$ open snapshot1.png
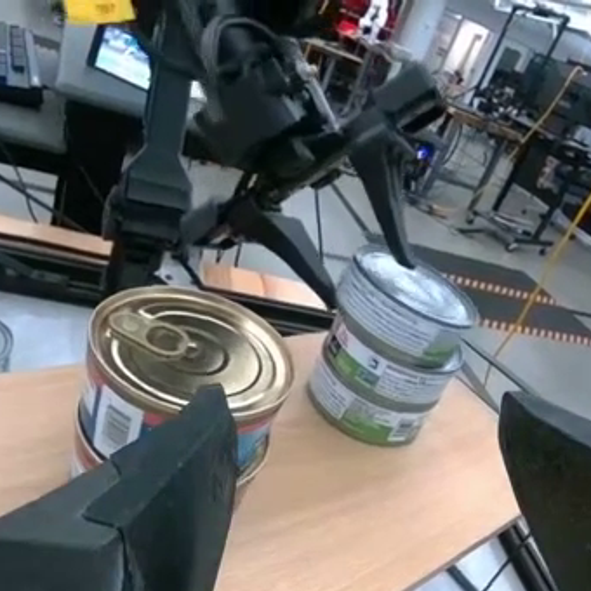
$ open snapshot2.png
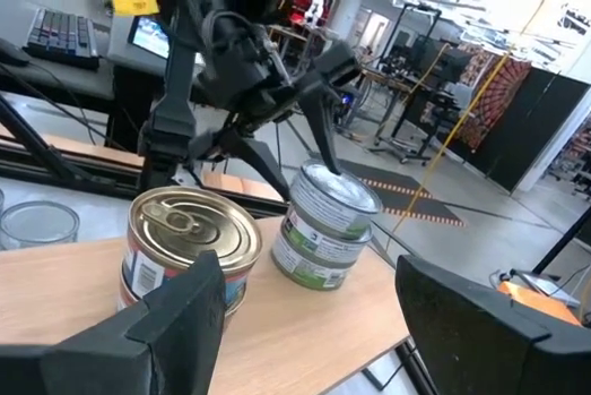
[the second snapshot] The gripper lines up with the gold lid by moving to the left.
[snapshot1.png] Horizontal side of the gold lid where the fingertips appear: right
